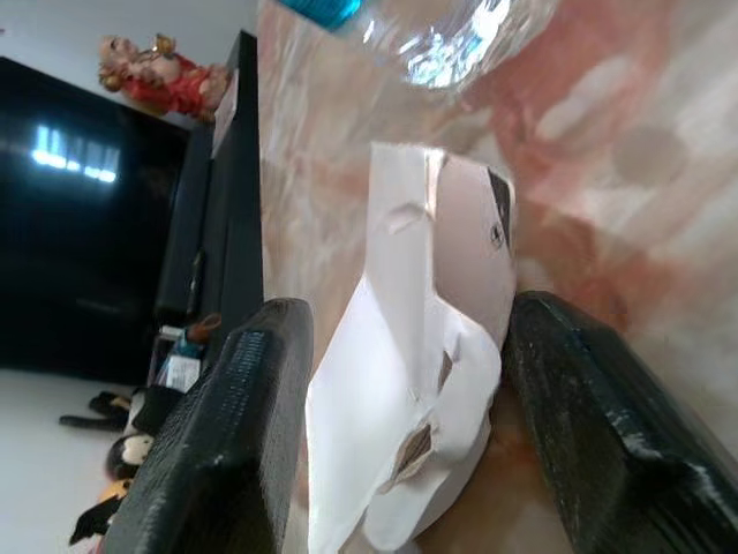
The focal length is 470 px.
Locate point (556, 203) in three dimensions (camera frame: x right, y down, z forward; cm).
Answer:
(4.4, -1.7, 11.0)

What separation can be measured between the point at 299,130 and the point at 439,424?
255 mm

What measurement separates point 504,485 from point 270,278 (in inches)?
8.40

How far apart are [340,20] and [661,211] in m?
0.103

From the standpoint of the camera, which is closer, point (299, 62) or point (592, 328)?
point (592, 328)

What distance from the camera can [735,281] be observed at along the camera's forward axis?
7.6 centimetres

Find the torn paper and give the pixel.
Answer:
(428, 382)

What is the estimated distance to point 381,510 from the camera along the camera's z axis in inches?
3.86

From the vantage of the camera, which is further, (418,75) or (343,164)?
(343,164)

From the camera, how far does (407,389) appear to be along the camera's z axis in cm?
11.1

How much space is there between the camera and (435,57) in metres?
0.153

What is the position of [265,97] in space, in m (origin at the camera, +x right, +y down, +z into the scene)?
(-0.092, -0.157, 0.414)

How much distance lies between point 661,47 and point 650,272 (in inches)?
1.98

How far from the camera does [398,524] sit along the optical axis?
96 millimetres

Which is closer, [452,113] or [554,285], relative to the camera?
[554,285]

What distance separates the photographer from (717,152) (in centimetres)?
8.5

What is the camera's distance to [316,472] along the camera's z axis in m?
0.150

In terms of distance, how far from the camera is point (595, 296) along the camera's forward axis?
94 millimetres
